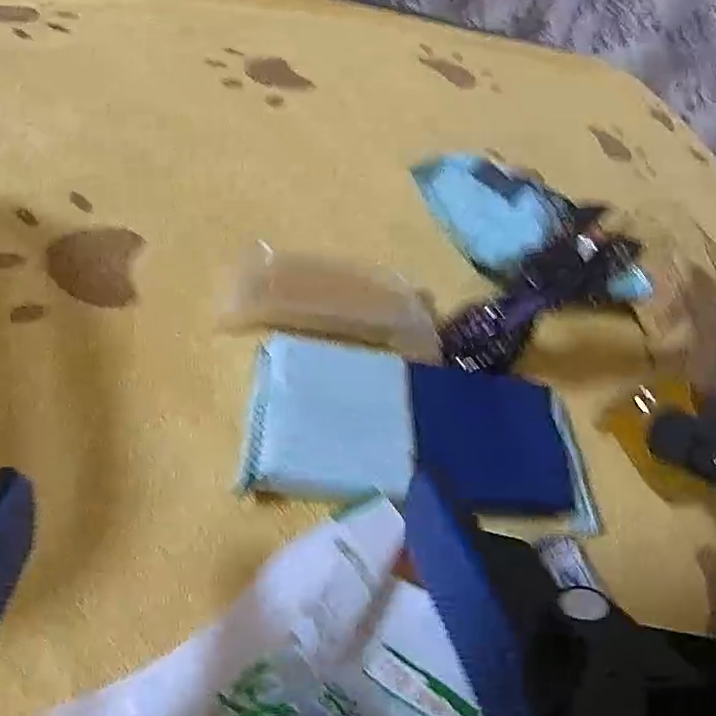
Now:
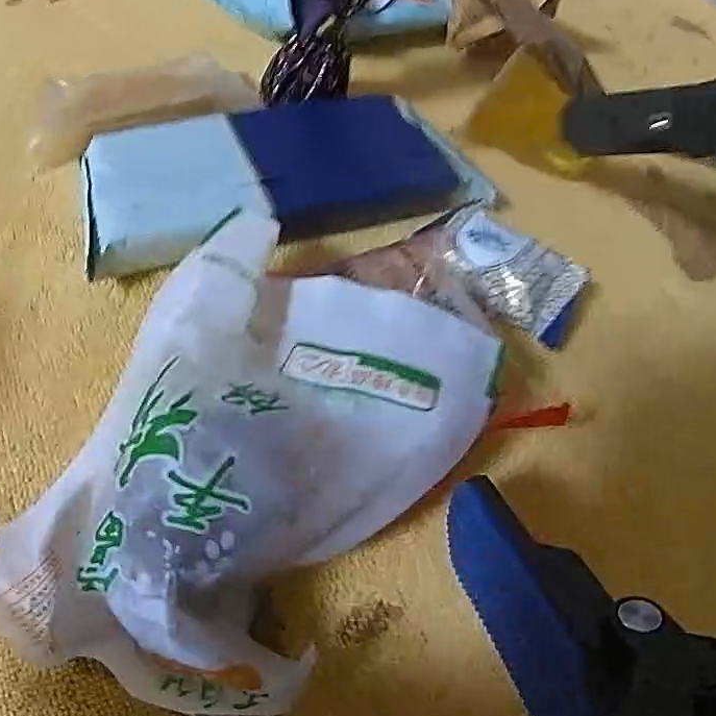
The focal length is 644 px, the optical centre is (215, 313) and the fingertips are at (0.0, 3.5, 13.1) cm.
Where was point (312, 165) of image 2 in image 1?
[461, 453]
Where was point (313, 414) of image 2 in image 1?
out of view
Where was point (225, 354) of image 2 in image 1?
[330, 654]
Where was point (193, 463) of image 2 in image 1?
out of view
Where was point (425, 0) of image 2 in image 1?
[624, 269]
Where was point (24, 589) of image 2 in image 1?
out of view
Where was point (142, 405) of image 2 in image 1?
[250, 673]
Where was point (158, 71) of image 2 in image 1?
[356, 274]
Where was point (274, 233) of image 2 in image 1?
[400, 534]
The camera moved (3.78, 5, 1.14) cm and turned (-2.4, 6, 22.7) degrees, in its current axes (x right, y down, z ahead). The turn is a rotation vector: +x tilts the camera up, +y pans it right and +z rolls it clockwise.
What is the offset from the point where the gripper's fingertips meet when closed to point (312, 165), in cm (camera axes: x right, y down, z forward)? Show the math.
Match in image 1: (461, 453)
Lens distortion: noticeable, but triangulation still works here
Without the rotation = (461, 453) rotated by (2.4, -6, -22.7) degrees = (415, 333)
Parallax in y = 333 - 165 = 168 px
Pixels from centre = 333 - 313 = 20 px
Depth = (focal length * move down - pixels from centre * move ahead) / parallax = (644 * 5 - 20 * 1.14) / 168 = (3220 - 22.8) / 168 = 3197.2 / 168 = 19.0 cm
Right of the camera = (x - centre x) * depth / focal length = (312 - 215) * 19.0 / 644 = 2.9 cm
Down from the camera = (y - centre y) * depth / focal length = (165 - 313) * 19.0 / 644 = -4.4 cm
From the fingertips = (right, down, depth) - fingertips = (2.9, -4.4, 19.0) - (0.0, 3.5, 13.1) = (2.9, -7.9, 5.9) cm
Between the fingers? no
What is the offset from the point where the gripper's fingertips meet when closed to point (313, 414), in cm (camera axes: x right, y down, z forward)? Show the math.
Match in image 1: out of view, so can't triangulate
Estimated depth ~ 11.8 cm
Right of the camera = (x - centre x) * depth / focal length = (313 - 215) * 11.8 / 644 = 1.8 cm
Down from the camera = (y - centre y) * depth / focal length = (414 - 313) * 11.8 / 644 = 1.9 cm
From the fingertips = (right, down, depth) - fingertips = (1.8, 1.9, 11.8) - (0.0, 3.5, 13.1) = (1.8, -1.6, -1.3) cm
Between the fingers? no
